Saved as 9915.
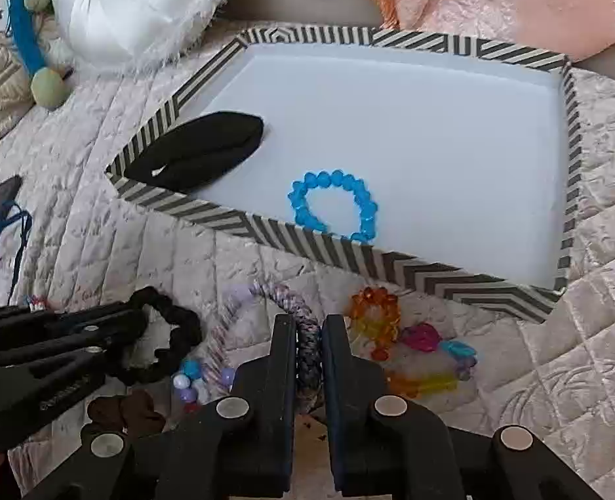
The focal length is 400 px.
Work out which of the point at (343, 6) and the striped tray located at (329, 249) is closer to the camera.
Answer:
The nearer one is the striped tray located at (329, 249).
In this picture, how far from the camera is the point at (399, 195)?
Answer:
I'd say 10 in.
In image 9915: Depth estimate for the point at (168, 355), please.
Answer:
Looks like 8 in.
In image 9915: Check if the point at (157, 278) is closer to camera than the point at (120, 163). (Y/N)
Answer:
Y
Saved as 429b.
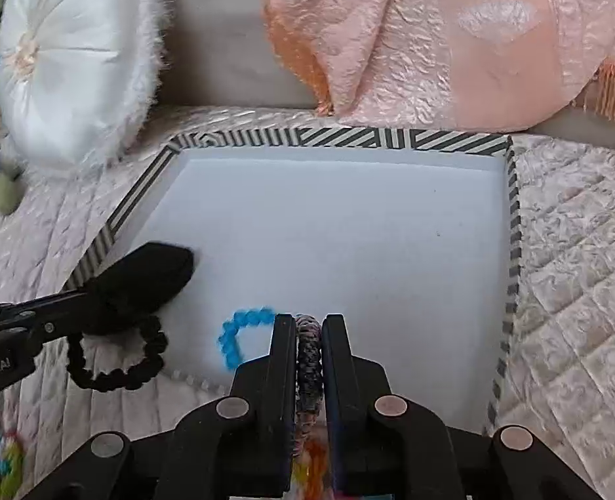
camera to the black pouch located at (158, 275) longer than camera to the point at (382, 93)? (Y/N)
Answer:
N
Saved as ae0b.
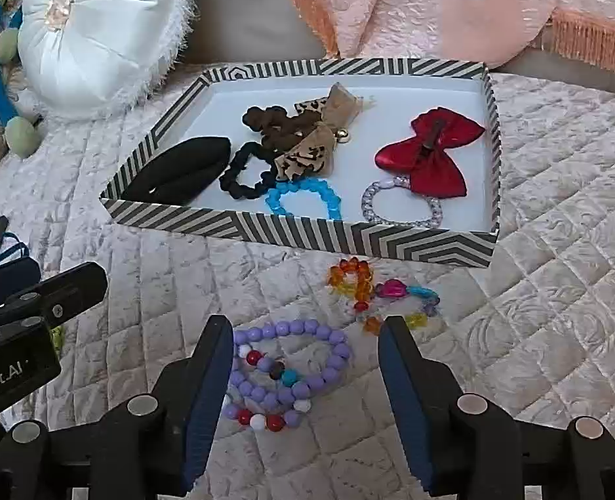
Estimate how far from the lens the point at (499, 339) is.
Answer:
Estimated at 9 in.
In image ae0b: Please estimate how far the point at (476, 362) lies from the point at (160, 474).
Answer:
About 8 in.
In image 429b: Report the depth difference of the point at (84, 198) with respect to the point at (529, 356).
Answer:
By about 10 in.
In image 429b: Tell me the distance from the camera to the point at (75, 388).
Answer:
Estimated at 11 in.
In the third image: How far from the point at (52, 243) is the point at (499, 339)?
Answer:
My estimate is 16 in.
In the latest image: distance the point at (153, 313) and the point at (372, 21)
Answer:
It's about 16 in.
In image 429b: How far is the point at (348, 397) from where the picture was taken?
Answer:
Its depth is about 3 in.
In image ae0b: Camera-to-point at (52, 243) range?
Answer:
Depth: 14 in.
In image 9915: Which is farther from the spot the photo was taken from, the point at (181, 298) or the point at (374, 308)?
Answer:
The farther one is the point at (181, 298).
